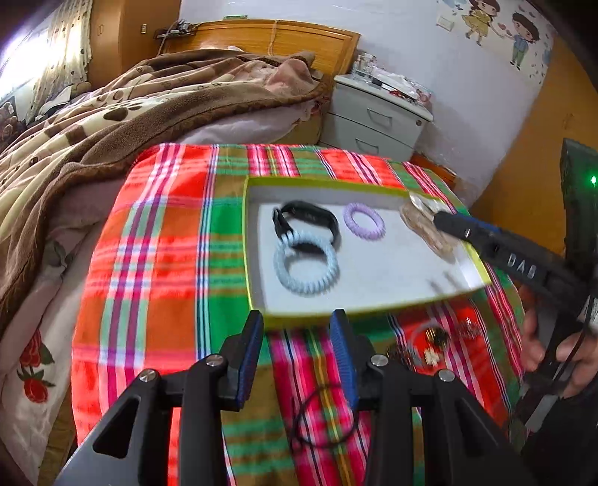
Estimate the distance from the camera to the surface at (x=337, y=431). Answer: 0.127 meters.
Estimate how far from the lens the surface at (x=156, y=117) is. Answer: 0.328 meters.
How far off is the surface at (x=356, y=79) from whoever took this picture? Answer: 0.682 meters.
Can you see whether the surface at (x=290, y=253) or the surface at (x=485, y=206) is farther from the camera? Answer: The surface at (x=485, y=206).
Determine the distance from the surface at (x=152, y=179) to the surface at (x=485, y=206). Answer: 1.535 meters.
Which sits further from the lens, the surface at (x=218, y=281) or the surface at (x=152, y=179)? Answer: The surface at (x=152, y=179).
